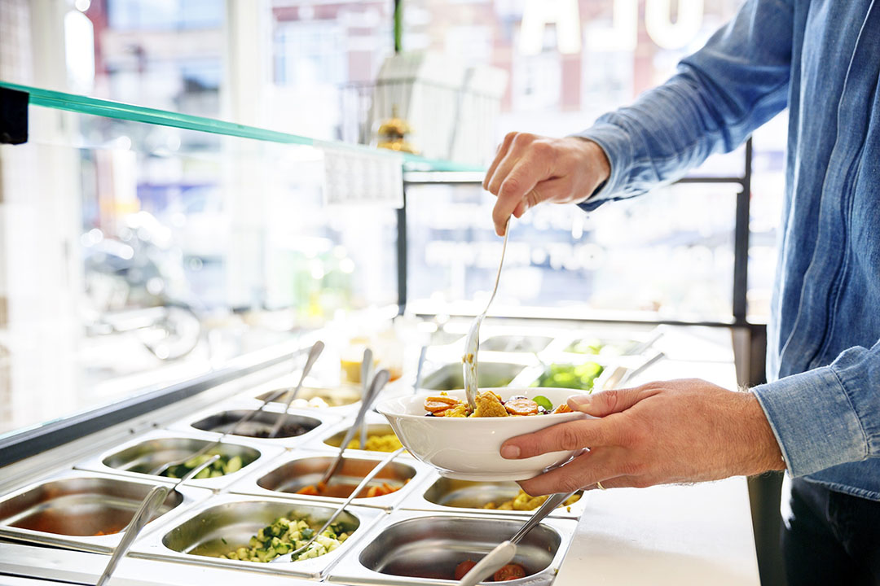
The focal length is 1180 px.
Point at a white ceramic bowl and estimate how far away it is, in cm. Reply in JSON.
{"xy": [475, 437], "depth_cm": 85.5}
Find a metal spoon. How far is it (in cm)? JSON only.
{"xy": [475, 335], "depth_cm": 103.6}
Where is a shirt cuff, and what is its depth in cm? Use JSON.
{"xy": [813, 421], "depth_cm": 83.5}
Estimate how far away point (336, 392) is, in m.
1.462
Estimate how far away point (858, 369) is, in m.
0.834
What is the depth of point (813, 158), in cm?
105.1
